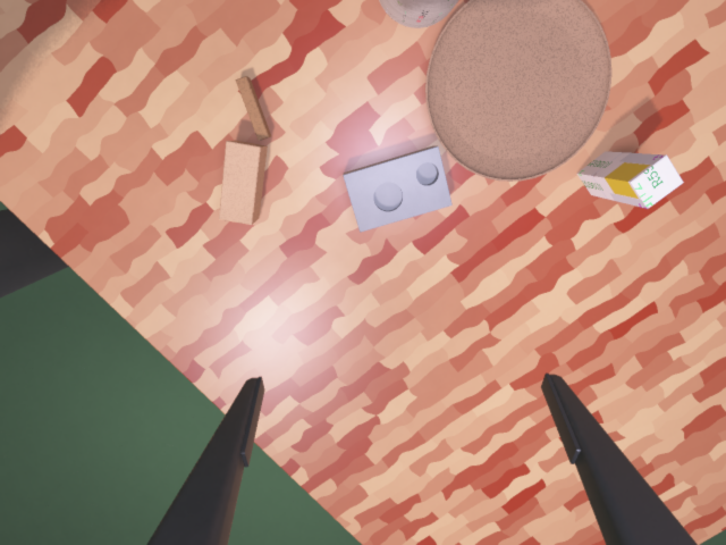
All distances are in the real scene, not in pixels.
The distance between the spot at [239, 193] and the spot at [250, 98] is 8.3 cm.
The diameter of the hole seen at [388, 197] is 2.7 cm.
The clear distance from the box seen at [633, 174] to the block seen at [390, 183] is 12.6 cm.
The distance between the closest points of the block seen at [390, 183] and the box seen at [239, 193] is 7.3 cm.
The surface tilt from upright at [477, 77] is 90 deg.
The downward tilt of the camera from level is 74 deg.
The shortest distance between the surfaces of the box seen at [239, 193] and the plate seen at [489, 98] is 14.9 cm.
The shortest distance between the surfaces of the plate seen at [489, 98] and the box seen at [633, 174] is 2.0 cm.
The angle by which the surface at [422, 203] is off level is 0 deg.
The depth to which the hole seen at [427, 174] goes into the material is 1.2 cm.
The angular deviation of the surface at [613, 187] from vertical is 0 deg.
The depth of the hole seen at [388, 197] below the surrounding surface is 0.8 cm.
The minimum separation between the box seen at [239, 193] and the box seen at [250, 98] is 0.4 cm.
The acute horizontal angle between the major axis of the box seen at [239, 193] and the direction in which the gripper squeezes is 79 deg.
